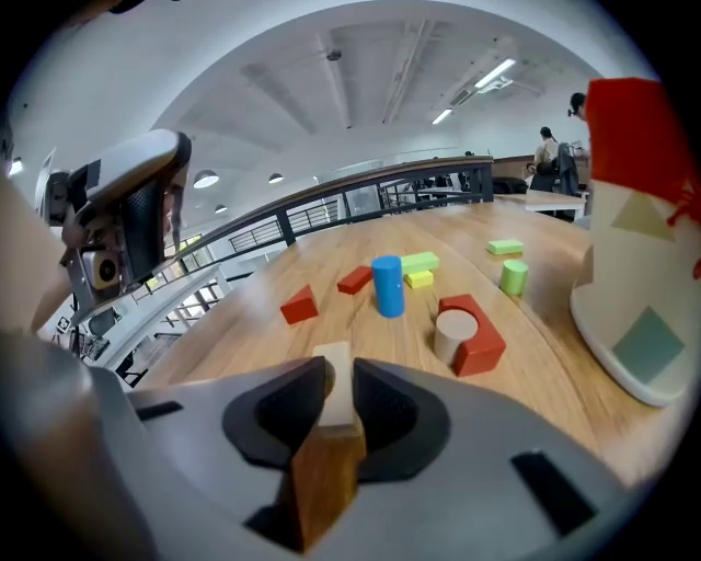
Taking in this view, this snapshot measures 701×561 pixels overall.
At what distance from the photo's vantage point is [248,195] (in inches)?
216.65

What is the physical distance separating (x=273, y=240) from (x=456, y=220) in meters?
1.017

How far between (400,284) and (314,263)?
279 mm

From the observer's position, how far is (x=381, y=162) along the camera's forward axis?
5.142 meters

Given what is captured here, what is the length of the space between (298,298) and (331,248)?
1.023 feet

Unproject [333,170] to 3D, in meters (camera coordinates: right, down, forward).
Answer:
(-0.288, -3.953, 5.327)

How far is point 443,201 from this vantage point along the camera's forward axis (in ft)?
2.601

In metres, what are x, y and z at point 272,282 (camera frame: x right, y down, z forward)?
(-0.161, 0.005, 0.367)

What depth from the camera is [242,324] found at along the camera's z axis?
0.234m

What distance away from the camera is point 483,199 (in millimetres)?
734

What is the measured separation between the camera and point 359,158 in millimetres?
5036

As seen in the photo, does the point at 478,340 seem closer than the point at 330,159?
Yes

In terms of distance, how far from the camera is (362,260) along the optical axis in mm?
338

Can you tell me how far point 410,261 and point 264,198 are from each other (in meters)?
7.099

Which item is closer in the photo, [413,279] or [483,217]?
[413,279]

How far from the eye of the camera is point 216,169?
12.290 feet

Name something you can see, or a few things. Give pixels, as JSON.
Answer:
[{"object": "pale block", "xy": [331, 371]}]

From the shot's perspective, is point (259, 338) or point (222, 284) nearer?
point (259, 338)
